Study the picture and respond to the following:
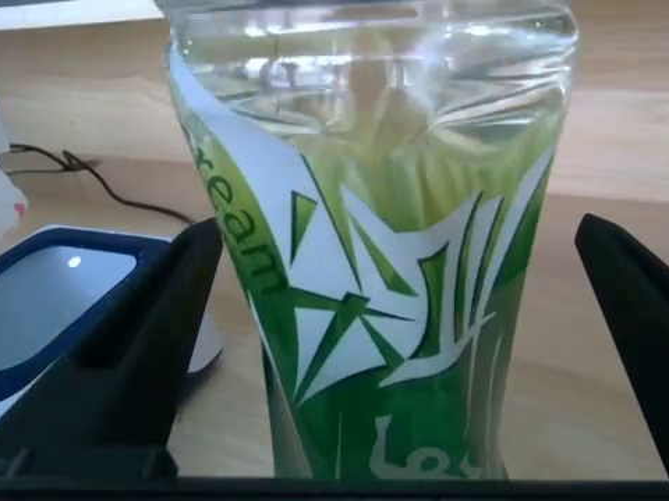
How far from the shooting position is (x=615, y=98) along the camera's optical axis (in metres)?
0.34

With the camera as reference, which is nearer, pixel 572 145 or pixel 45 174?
pixel 572 145

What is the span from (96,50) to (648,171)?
1.943 feet

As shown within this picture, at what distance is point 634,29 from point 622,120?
2.64 inches

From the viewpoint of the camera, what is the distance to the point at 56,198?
513 millimetres

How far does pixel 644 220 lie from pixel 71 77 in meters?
0.65

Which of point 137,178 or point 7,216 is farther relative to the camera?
point 137,178

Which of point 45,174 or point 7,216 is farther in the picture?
point 45,174

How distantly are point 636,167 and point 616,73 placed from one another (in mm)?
80

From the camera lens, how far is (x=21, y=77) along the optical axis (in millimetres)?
624

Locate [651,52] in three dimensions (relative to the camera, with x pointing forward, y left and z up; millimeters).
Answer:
(320, -236, 148)

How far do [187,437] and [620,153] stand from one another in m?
0.38

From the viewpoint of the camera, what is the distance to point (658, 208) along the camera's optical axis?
1.158ft

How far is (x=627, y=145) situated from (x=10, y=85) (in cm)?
74.5

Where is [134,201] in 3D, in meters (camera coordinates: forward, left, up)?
(0.470, 0.198, 0.049)

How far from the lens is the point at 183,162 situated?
557 millimetres

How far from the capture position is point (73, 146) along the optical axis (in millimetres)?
660

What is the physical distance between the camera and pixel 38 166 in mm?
624

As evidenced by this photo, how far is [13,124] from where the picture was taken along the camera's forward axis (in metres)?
0.69

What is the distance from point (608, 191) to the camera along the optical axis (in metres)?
0.38

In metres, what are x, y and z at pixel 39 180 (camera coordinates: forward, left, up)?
(0.578, 0.355, 0.085)
